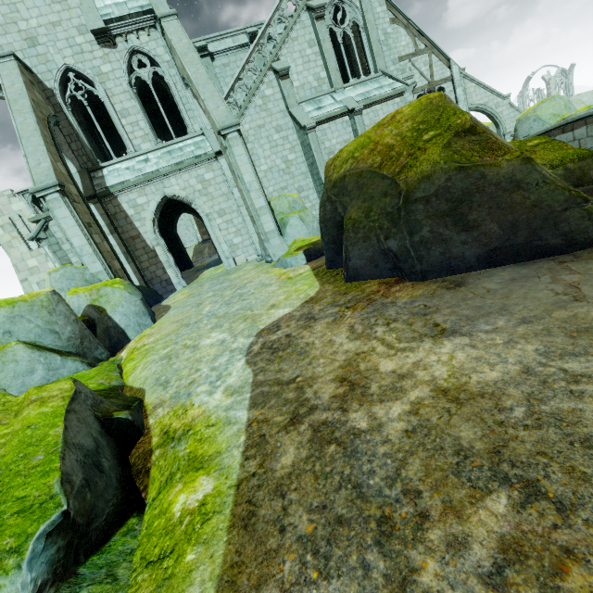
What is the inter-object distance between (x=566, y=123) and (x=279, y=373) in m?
20.5

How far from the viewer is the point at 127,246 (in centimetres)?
1538

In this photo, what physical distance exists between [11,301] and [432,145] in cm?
1029

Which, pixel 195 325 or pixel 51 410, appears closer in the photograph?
pixel 51 410

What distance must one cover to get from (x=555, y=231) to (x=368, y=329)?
326cm

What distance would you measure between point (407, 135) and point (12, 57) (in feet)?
53.9

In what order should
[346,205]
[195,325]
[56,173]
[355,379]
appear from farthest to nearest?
[56,173] > [195,325] > [346,205] > [355,379]

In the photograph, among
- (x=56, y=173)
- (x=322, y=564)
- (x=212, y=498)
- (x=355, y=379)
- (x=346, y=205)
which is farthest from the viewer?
(x=56, y=173)

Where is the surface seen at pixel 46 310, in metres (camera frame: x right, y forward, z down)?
(-6.42, 7.62, 0.37)

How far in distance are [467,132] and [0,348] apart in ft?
34.9

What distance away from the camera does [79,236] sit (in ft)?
36.4

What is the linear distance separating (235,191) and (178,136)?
13276 millimetres

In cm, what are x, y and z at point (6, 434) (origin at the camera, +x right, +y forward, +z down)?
(-341, 348, 161)

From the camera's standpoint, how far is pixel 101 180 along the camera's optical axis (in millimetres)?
14578

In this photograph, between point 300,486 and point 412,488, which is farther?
point 300,486

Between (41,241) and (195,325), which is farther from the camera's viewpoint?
(41,241)

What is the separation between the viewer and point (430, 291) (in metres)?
5.03

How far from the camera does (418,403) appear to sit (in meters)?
2.91

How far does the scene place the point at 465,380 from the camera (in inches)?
117

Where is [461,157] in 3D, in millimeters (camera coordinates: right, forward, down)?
(3033, 5438, -2557)

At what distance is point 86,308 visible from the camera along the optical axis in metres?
9.94

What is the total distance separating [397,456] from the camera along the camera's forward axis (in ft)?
8.14

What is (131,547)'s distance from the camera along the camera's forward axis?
9.50 feet
